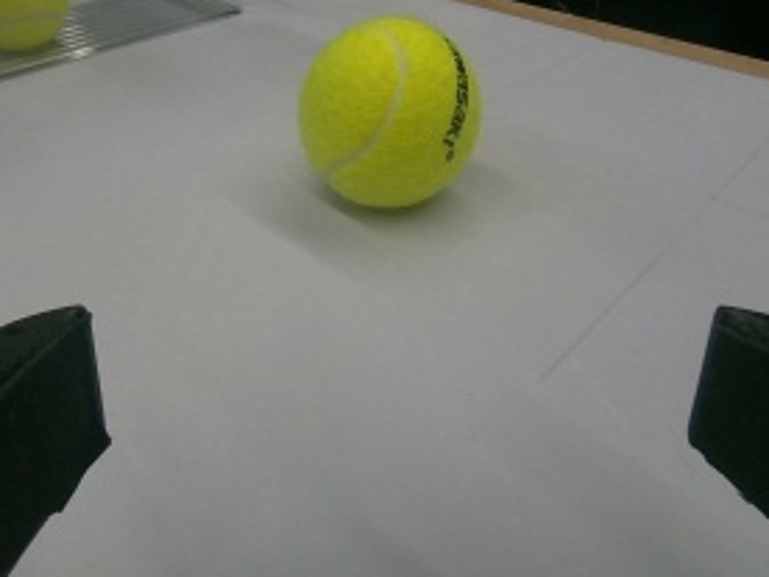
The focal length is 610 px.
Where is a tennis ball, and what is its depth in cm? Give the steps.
Pixel: (388, 93)
Edge pixels: (323, 178), (455, 46)
Size in pixels = √((455 - 323)² + (178 - 46)²) = 187 px
Physical size ≈ 6.2 cm
Depth = focal length · physical size / size in pixels = 610 · 6.2 / 187 = 20.2 cm
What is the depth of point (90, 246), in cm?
21.7
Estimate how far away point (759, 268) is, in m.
0.210
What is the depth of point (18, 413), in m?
0.069
